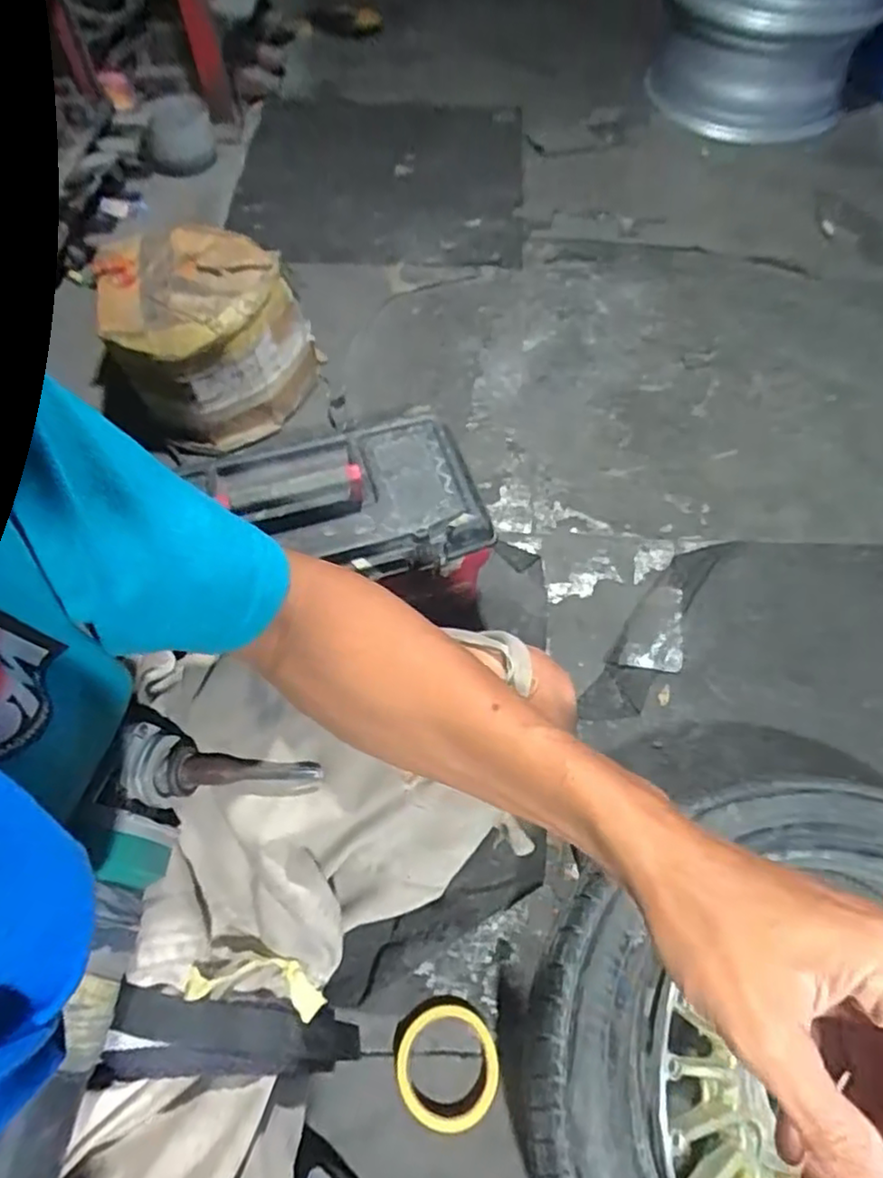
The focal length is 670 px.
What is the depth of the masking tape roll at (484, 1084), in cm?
64.1
